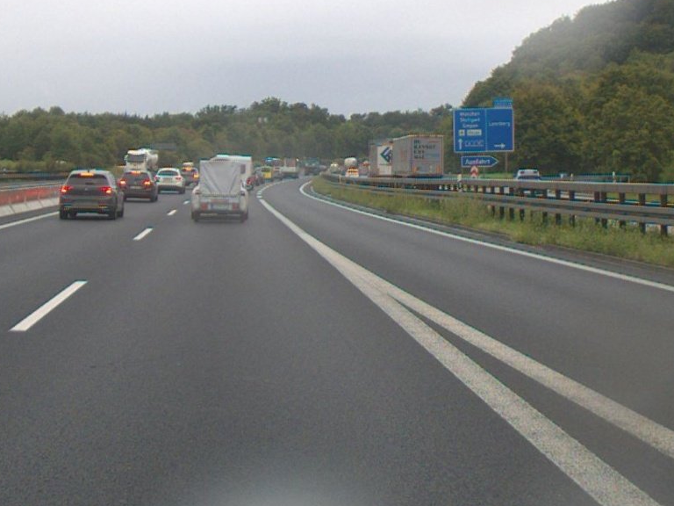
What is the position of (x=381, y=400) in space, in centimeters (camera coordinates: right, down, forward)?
(30, 95, 977)

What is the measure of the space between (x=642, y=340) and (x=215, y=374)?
15.0ft

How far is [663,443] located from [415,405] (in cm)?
174

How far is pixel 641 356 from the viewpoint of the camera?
489 inches

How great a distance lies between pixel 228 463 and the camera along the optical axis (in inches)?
298

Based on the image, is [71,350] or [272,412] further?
[71,350]

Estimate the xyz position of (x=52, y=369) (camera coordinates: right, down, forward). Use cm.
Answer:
(-217, 84, 1075)

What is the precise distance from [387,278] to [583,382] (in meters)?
10.1

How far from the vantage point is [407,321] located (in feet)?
48.5

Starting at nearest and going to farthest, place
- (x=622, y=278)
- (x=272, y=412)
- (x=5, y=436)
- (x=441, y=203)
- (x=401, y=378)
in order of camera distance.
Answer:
(x=5, y=436) → (x=272, y=412) → (x=401, y=378) → (x=622, y=278) → (x=441, y=203)

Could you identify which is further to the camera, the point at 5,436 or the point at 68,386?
the point at 68,386

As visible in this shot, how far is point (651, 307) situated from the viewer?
16896 millimetres

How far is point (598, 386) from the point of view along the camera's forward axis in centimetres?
1060

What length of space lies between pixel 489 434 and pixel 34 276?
12.9 meters

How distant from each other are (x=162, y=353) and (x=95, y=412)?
3038mm

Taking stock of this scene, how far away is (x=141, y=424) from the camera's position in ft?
28.2

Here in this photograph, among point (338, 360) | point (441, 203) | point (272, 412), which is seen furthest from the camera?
point (441, 203)

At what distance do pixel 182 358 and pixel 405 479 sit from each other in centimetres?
482

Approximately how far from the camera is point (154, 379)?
10452mm

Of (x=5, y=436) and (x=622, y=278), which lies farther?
(x=622, y=278)

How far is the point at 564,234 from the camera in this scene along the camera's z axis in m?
30.7

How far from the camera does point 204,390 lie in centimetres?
1005

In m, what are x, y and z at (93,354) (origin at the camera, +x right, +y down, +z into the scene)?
(-2.04, 0.81, 11.80)
